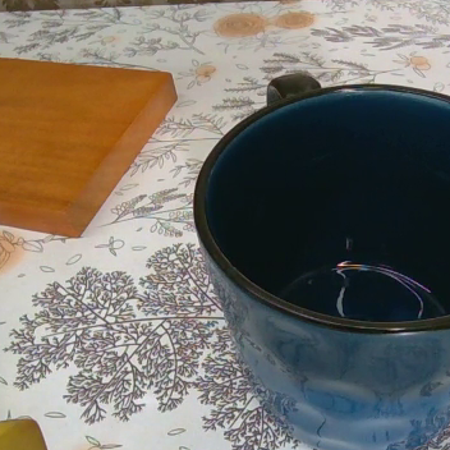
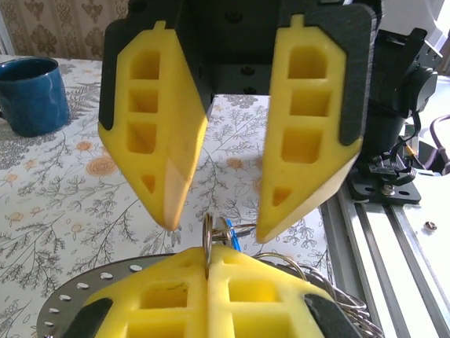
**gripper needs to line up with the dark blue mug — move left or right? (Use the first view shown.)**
right

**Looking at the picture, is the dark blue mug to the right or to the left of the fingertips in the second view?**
left

